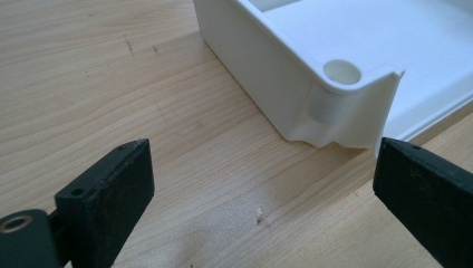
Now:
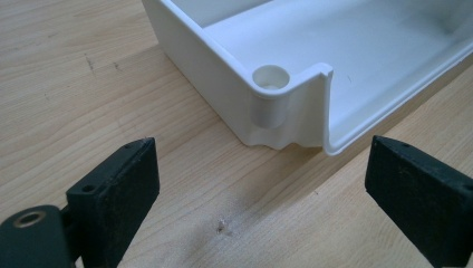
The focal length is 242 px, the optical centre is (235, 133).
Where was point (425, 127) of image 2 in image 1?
[471, 139]
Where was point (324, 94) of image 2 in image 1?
[390, 94]
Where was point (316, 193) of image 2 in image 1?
[355, 195]
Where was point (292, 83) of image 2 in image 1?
[365, 80]
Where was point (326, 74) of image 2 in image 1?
[398, 73]
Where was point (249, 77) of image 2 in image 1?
[320, 70]
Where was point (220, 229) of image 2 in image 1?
[259, 220]
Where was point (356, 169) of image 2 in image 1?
hidden
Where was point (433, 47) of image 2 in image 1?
out of view
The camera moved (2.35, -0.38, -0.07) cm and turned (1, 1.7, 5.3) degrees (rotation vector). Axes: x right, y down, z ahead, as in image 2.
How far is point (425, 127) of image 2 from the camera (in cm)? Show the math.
Match in image 1: (471, 139)
Lens distortion: small
Corrected for the turn = (471, 139) rotated by (-1, -1.7, -5.3) degrees = (457, 122)
Parallax in x = 457 - 425 = 32 px
Pixels from centre = 457 - 235 = 222 px
Depth = (focal length * move right - pixels from centre * move ahead) / parallax = (242 * 2.35 - 222 * (-0.07)) / 32 = (568.7 - (-15.54)) / 32 = 584.24 / 32 = 18.3 cm
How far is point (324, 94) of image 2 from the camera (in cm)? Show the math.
Match in image 1: (390, 94)
Lens distortion: small
Corrected for the turn = (390, 94) rotated by (-1, -1.7, -5.3) degrees = (376, 85)
Parallax in x = 376 - 324 = 52 px
Pixels from centre = 376 - 235 = 141 px
Depth = (focal length * move right - pixels from centre * move ahead) / parallax = (242 * 2.35 - 141 * (-0.07)) / 52 = (568.7 - (-9.87)) / 52 = 578.57 / 52 = 11.1 cm
